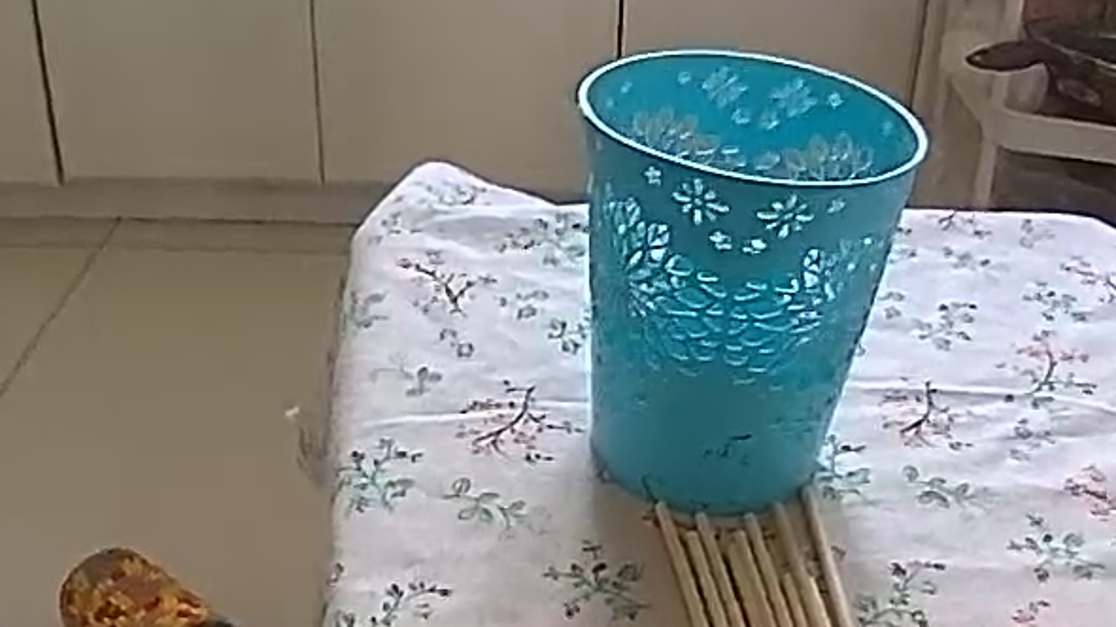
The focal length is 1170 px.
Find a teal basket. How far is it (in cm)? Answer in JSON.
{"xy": [746, 187], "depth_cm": 36.4}
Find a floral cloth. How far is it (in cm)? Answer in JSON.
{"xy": [1103, 571], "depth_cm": 42.2}
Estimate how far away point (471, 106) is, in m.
1.388
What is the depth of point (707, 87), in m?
0.465
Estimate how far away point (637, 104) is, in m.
0.458
